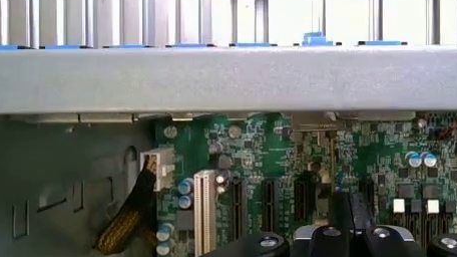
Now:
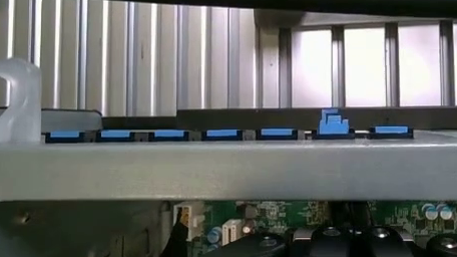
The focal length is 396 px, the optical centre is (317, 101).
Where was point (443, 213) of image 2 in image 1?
[427, 160]
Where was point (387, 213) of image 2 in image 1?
[369, 161]
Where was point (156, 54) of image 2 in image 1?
out of view
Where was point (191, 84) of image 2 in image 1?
[159, 27]
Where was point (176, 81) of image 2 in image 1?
[142, 23]
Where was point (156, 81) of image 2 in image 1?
[120, 23]
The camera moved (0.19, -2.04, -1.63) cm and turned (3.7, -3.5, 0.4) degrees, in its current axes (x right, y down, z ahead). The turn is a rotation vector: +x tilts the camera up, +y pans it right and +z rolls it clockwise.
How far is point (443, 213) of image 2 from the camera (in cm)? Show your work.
Match in image 1: (427, 160)
Lens distortion: small
With the camera's turn undone = (427, 160) rotated by (-3.7, 3.5, -0.4) degrees = (456, 187)
Disparity in y = 187 - 213 = -26 px
Pixels from centre = 187 - 101 = 86 px
Depth = (focal length * move down - pixels from centre * move ahead) / disparity = (396 * (-2.04) - 86 * (-1.63)) / (-26) = (-807.84 - (-140.18)) / (-26) = -667.66 / (-26) = 25.7 cm
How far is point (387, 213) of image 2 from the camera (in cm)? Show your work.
Match in image 1: (369, 161)
Lens distortion: small
With the camera's turn undone = (369, 161) rotated by (-3.7, 3.5, -0.4) degrees = (395, 188)
Disparity in y = 188 - 213 = -25 px
Pixels from centre = 188 - 101 = 87 px
Depth = (focal length * move down - pixels from centre * move ahead) / disparity = (396 * (-2.04) - 87 * (-1.63)) / (-25) = (-807.84 - (-141.81)) / (-25) = -666.03 / (-25) = 26.6 cm
